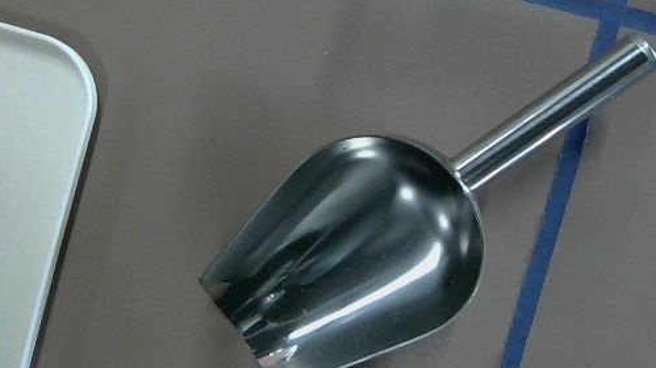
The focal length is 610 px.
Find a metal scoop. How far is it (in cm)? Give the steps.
Position in the image: (359, 258)
Endpoints: (242, 337), (649, 46)
Size in pixels = √((649 − 242)² + (337 − 46)²) = 500 px
True size ≈ 23.0 cm
Distance from the camera = focal length × true size ÷ size in pixels = 610 × 23.0 ÷ 500 = 28.1 cm
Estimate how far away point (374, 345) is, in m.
0.284
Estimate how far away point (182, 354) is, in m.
0.321
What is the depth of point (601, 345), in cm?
30.3
